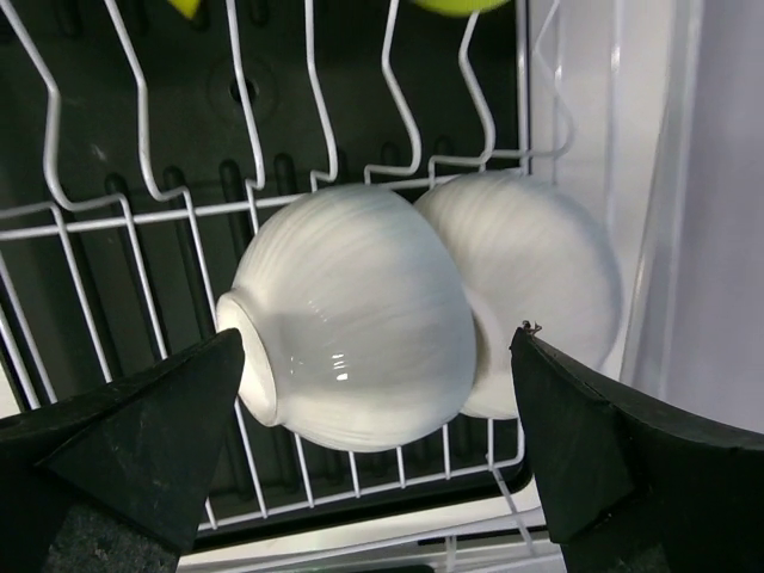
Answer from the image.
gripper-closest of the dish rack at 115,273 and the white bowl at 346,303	the white bowl
